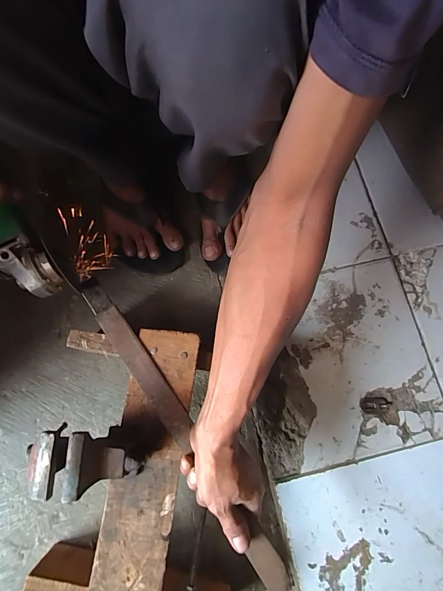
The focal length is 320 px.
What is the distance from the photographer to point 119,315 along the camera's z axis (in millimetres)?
417

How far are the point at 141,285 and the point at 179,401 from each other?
230 mm

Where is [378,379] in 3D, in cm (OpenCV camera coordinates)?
(24.9, 13.4, 50.8)

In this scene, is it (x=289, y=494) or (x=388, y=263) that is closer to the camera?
(x=289, y=494)

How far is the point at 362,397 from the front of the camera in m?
0.503

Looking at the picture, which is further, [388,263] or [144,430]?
[388,263]

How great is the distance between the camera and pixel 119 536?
35.0 centimetres

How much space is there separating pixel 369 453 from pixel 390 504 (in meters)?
0.074

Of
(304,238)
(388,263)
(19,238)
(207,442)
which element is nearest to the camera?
(304,238)

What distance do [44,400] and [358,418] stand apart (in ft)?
1.590

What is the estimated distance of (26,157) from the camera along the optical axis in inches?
22.79

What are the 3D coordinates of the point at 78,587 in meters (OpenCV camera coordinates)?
(-0.168, 0.344, 0.361)

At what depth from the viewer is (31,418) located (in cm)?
47.9

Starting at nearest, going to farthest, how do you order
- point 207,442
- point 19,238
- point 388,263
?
point 207,442 → point 19,238 → point 388,263

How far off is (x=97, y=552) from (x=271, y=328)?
319mm

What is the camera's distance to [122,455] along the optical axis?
0.321 meters

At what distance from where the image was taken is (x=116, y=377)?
0.503m

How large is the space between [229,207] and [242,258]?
256mm

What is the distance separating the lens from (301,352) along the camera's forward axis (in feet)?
1.697

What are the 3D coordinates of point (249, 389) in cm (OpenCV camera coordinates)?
(2.8, 9.4, 31.8)

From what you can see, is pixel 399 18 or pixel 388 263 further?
pixel 388 263

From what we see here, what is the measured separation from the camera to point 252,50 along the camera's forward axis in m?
0.170

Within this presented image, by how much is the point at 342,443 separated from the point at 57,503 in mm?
429
